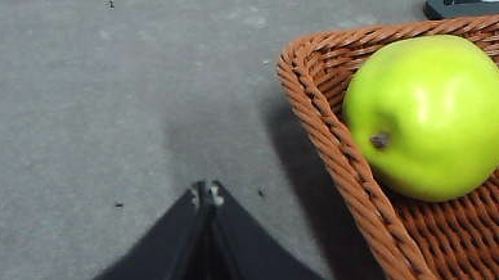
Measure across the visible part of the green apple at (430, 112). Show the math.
Physical size: about 7.2 cm
Opposite edges: (372, 54), (492, 174)
Apparent size = sqrt((492 - 372)^2 + (174 - 54)^2) = 170 px
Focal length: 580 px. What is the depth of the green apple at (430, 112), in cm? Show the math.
Distance from the camera = focal length * physical size / apparent size = 580 * 7.2 / 170 = 24.6 cm
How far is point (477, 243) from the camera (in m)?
0.256
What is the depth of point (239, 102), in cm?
37.3
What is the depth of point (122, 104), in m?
0.373
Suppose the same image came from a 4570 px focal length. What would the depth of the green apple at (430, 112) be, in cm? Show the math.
Distance from the camera = focal length * physical size / apparent size = 4570 * 7.2 / 170 = 193.6 cm
